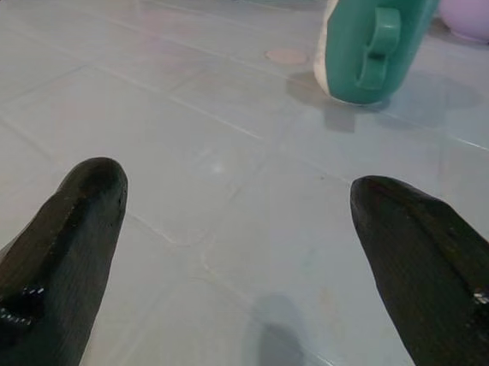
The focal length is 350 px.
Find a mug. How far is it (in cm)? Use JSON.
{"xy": [379, 11], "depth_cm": 23.8}
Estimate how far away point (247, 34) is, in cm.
43.9
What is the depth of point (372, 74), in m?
0.256
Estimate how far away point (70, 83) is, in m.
0.317
